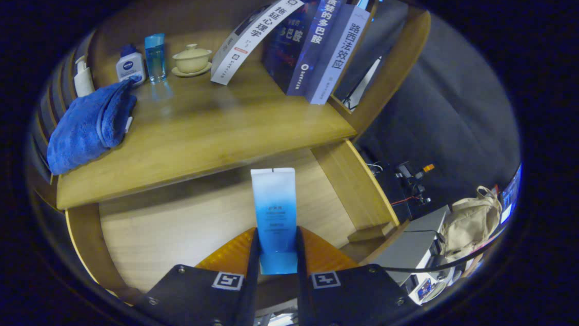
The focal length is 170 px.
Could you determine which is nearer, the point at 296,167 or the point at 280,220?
the point at 280,220

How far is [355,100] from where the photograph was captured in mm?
1012

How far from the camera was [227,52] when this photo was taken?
8.34 inches

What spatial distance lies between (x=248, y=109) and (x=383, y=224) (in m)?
0.295

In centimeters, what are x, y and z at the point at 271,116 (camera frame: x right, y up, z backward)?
(-2.6, 8.0, -24.3)

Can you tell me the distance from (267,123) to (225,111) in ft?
0.221

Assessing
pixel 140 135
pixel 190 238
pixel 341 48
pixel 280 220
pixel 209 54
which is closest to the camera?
pixel 280 220

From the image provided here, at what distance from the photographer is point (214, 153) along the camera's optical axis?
0.180 metres

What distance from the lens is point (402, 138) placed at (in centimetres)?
74.3

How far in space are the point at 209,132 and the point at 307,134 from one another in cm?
13.5

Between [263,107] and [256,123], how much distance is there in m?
0.049

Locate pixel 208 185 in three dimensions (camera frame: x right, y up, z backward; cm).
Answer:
(-14.3, -4.4, -27.0)

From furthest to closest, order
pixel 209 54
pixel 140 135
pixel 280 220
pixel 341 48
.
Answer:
pixel 209 54, pixel 341 48, pixel 140 135, pixel 280 220

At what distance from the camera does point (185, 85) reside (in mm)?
246

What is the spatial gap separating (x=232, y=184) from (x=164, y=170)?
145mm

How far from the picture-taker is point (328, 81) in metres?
0.249

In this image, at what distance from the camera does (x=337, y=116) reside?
0.950 ft

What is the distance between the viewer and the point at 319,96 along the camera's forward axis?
27.6cm

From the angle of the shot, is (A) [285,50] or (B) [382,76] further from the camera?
(A) [285,50]

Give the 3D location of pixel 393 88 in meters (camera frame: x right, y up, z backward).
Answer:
(0.151, 0.124, -0.185)

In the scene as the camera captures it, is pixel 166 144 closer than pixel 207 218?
Yes

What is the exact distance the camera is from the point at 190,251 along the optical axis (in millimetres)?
197

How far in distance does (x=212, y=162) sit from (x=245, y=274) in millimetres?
139
